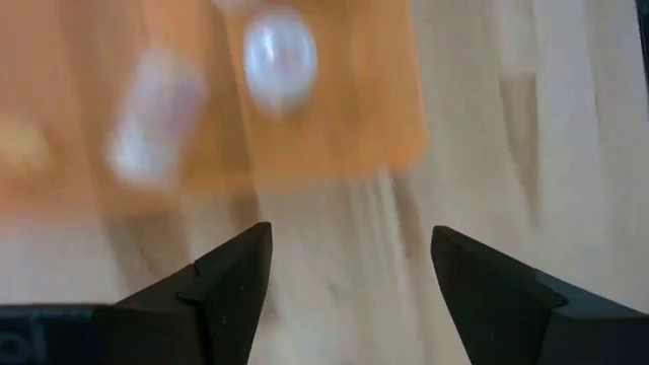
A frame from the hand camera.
I'd like the distance from the camera to the point at (364,238). (Unit: centimeters) Answer in JSON.
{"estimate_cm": 23}
Between the point at (386,327) and the point at (492,187), how far is it? (Unit: centimeters) Answer in JSON.
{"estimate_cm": 13}
the depth at the point at (598,236)? (Unit: centimeters) Answer in JSON.
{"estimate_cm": 27}
Give me the depth of the point at (371,94). (Unit: centimeters) Answer in JSON.
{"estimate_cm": 23}
Determine whether the point at (386,327) or the point at (74,92) is closer to the camera. Answer in JSON.
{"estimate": "point at (74,92)"}
